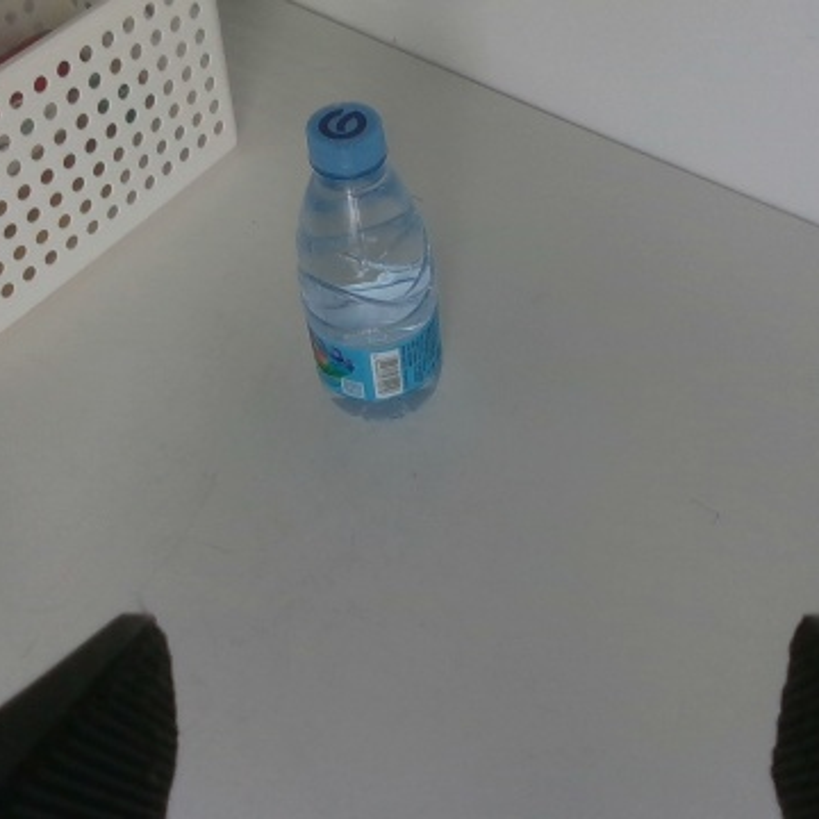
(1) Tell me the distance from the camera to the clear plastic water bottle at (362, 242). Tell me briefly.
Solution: Approximately 0.436 m.
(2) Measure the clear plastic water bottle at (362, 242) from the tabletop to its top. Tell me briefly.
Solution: It's 0.171 m tall.
